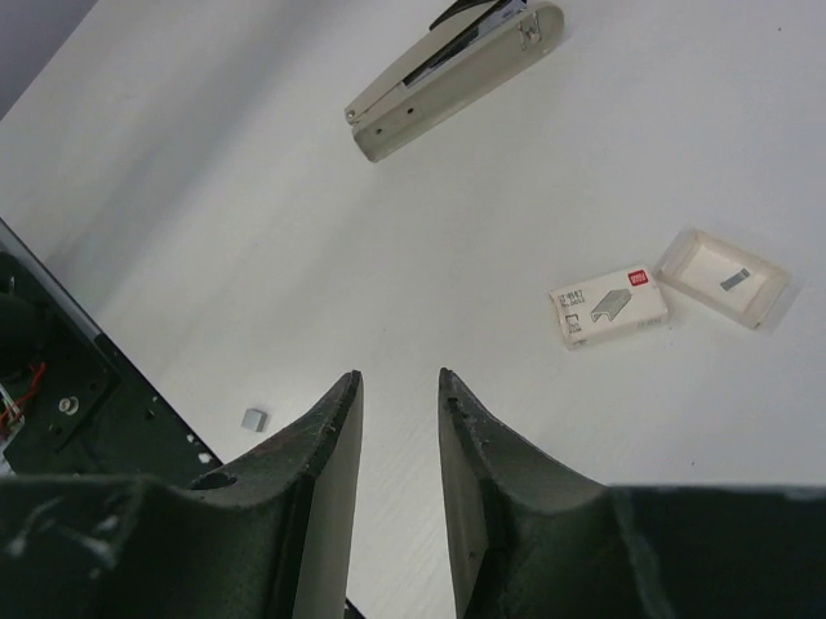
The small grey block located at (253, 422) or the small whitish block located at (617, 303), which one's closer?
The small whitish block
narrower than 6 centimetres, the small whitish block located at (617, 303)?
Yes
Find the distance between the larger beige stapler located at (483, 41) and the camera.
31.4 centimetres
How long is the small whitish block located at (617, 303), as best you can tell?
5.3 centimetres
